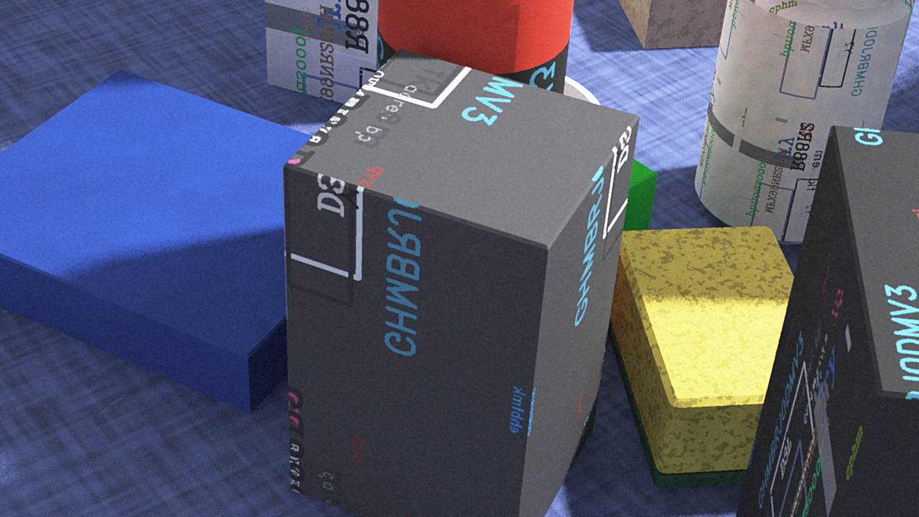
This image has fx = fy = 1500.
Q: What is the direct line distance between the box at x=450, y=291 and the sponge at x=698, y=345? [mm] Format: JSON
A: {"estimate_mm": 114}
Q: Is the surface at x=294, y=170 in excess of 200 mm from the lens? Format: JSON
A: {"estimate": true}
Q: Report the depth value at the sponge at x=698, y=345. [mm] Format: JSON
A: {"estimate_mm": 470}
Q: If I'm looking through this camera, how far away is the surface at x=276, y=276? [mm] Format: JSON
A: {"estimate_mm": 506}
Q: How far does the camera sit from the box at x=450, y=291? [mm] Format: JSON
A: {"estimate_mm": 388}
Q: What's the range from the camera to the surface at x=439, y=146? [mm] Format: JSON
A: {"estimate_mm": 398}
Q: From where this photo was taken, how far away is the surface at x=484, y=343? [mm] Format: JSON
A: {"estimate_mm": 393}
